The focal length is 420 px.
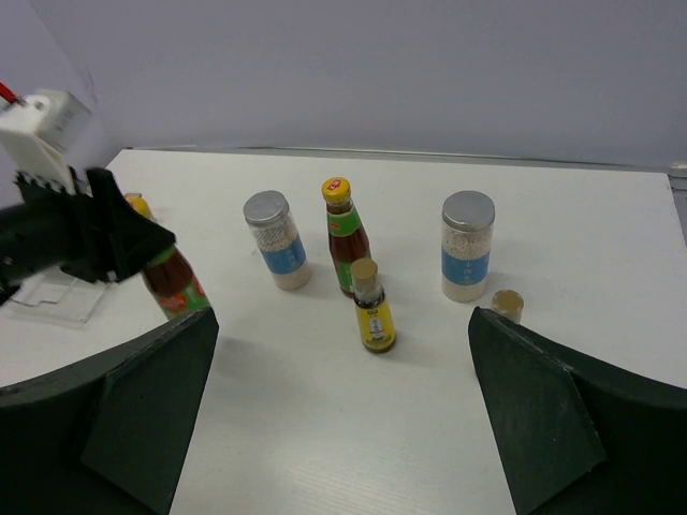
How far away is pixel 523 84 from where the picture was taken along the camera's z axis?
0.67 metres

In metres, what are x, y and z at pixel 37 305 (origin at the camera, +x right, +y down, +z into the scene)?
(-0.512, 0.083, 0.707)

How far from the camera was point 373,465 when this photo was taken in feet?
1.49

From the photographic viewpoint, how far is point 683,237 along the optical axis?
1.877 feet

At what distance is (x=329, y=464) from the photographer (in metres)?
0.46

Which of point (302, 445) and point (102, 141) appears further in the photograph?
point (102, 141)

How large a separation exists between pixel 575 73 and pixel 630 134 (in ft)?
0.49

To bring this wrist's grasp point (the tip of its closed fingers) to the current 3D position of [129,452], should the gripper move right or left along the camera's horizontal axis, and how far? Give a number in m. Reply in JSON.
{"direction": "left", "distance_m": 0.046}

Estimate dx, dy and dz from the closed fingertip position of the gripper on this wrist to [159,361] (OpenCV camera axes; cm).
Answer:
(-4.5, 0.6, -4.3)

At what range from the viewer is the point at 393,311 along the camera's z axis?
0.58m

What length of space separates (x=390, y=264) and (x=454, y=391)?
21.0cm

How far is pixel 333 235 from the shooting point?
20.40 inches

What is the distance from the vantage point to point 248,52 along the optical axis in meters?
0.76

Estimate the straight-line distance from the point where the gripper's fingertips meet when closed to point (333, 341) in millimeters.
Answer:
424

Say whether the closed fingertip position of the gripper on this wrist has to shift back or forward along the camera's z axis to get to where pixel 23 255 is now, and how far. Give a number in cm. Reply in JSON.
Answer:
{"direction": "forward", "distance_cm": 16.1}

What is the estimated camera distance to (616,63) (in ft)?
1.99

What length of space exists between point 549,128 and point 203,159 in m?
0.68

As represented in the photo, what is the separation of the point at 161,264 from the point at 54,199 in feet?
0.41

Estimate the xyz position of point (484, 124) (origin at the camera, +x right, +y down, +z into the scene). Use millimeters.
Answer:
(257, -232, 746)

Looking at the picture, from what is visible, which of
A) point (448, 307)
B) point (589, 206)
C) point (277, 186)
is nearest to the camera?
point (448, 307)

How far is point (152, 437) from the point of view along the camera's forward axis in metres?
0.10

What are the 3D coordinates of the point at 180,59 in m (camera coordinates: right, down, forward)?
(-0.308, -0.381, 0.813)

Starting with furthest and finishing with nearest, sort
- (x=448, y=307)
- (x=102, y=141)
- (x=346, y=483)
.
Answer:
(x=102, y=141) > (x=448, y=307) > (x=346, y=483)

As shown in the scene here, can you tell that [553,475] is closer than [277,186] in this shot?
Yes

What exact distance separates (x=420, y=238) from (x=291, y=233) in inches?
8.20

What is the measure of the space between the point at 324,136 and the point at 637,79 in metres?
0.53

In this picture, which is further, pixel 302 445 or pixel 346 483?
pixel 302 445
